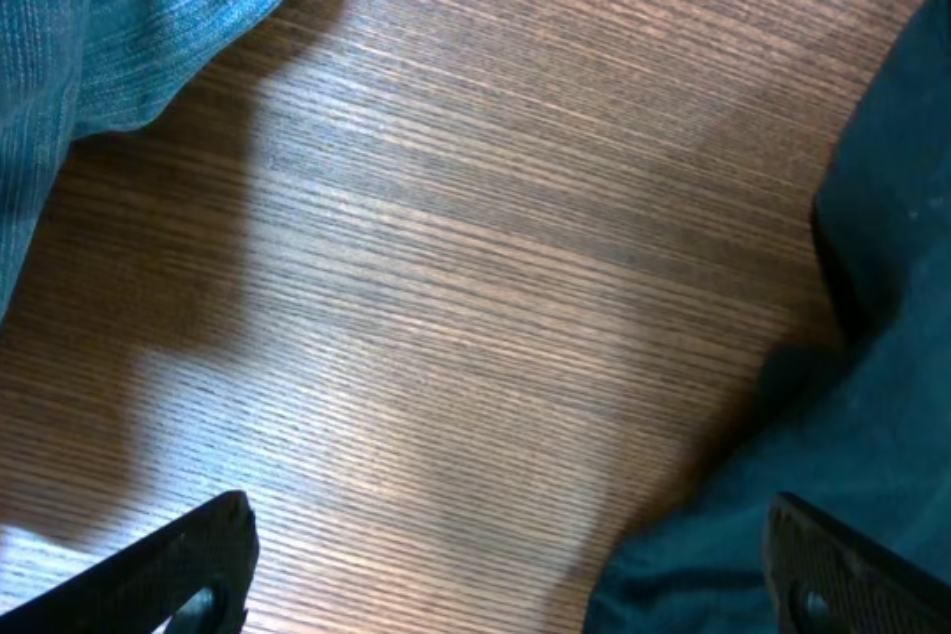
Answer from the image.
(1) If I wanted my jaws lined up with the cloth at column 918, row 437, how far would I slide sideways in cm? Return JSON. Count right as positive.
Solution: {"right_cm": 12.4}
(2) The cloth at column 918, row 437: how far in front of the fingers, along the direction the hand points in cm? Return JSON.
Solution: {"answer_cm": 6.8}
